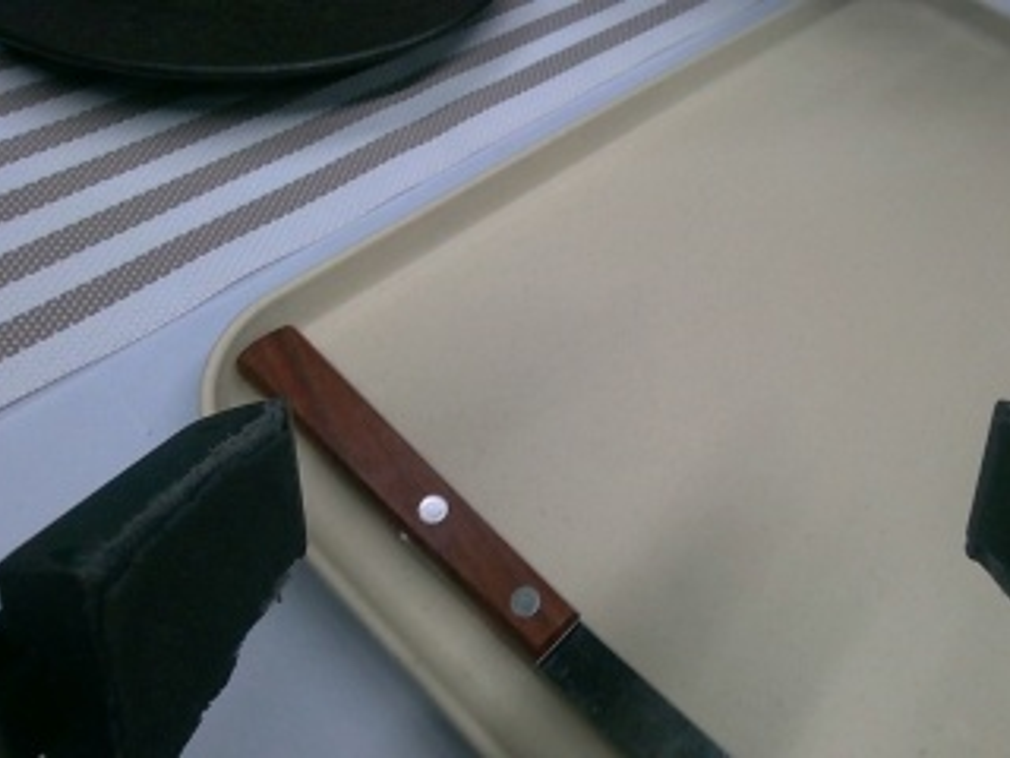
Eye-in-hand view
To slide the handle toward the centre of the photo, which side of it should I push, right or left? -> left
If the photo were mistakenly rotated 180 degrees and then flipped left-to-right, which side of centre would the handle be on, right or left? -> left
